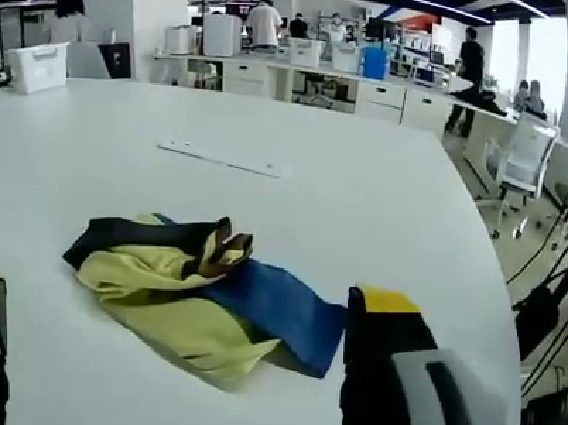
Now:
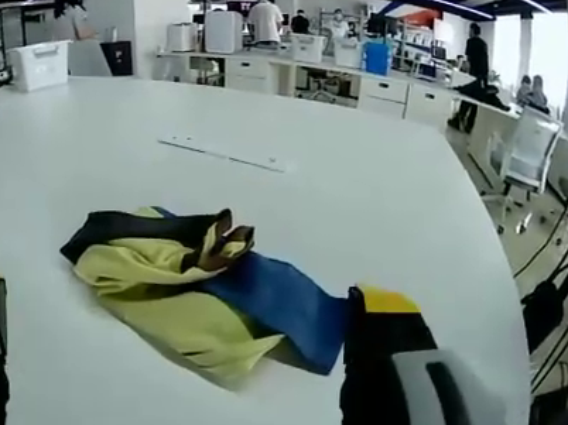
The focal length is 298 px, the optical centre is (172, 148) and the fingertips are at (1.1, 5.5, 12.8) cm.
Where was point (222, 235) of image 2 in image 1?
[222, 243]
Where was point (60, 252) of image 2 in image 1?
[62, 258]
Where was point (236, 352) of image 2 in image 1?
[235, 355]
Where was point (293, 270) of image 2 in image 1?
[289, 276]
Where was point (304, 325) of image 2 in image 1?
[300, 330]
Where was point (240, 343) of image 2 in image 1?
[239, 347]
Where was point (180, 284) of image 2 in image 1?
[181, 290]
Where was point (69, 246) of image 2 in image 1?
[72, 252]
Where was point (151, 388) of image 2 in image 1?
[153, 390]
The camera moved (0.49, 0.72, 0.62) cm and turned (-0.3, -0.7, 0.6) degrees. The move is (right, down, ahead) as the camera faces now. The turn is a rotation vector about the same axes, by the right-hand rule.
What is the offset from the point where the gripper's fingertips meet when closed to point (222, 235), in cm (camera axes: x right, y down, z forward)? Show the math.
Same point in image 1: (222, 243)
Lens distortion: small
With the camera's turn undone = (222, 243) rotated by (0.3, 0.7, -0.6) degrees = (227, 241)
Disparity in y = 241 - 235 = 6 px, too small to triangulate
Depth ≈ 29.2 cm
Right of the camera ≈ 5.1 cm
Down from the camera ≈ 8.9 cm
Offset = (right, down, depth) - fingertips = (5.1, 8.9, 29.2) - (1.1, 5.5, 12.8) = (4.0, 3.4, 16.4) cm
Would closing now pinch that exact spot? no
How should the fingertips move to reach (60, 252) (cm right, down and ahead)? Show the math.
Same point in image 1: (62, 258)
Lens distortion: too large to triangulate
Depth ≈ 31.1 cm
Right of the camera ≈ -13.0 cm
Down from the camera ≈ 11.9 cm
Offset = (right, down, depth) - fingertips = (-13.0, 11.9, 31.1) - (1.1, 5.5, 12.8) = (-14.1, 6.4, 18.3) cm
Would closing now pinch that exact spot? no
